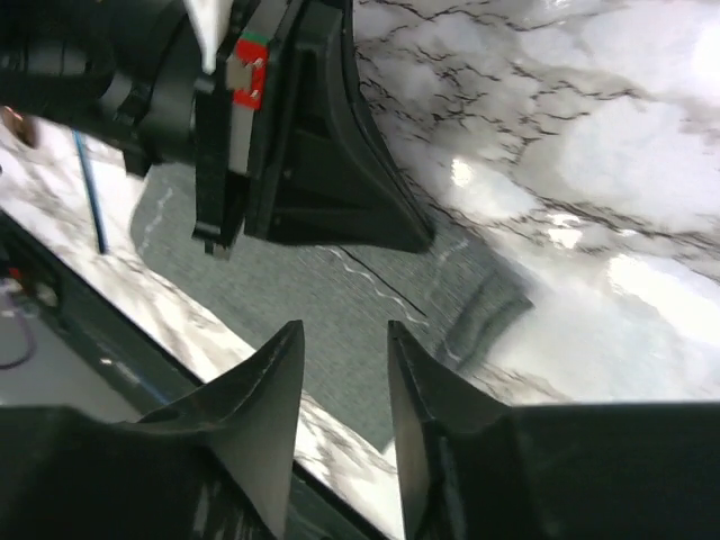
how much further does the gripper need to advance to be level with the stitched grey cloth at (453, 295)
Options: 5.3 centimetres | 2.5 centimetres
5.3 centimetres
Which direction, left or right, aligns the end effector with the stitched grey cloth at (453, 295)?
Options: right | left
right
